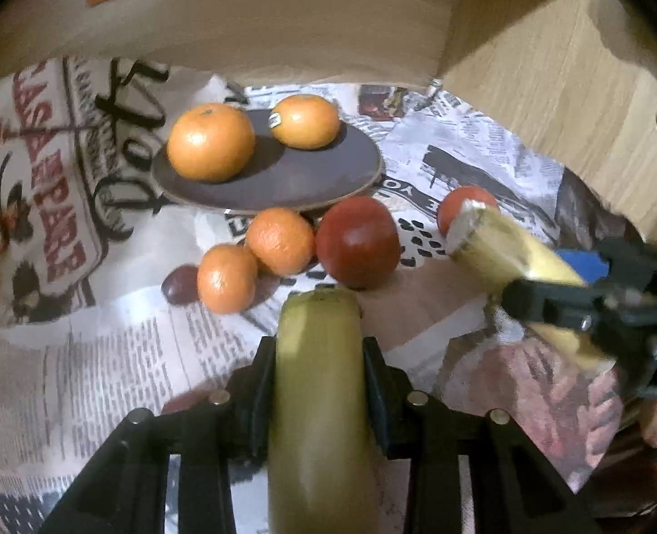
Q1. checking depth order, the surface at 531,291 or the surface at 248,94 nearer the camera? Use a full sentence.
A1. Out of the surface at 531,291 and the surface at 248,94, closest to the camera is the surface at 531,291.

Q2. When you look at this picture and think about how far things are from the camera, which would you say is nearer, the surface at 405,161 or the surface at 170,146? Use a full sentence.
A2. From the camera's viewpoint, the closer of the surface at 405,161 and the surface at 170,146 is the surface at 170,146.

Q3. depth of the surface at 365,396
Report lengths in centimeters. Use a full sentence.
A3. The distance from the camera to the surface at 365,396 is 8.7 centimetres.

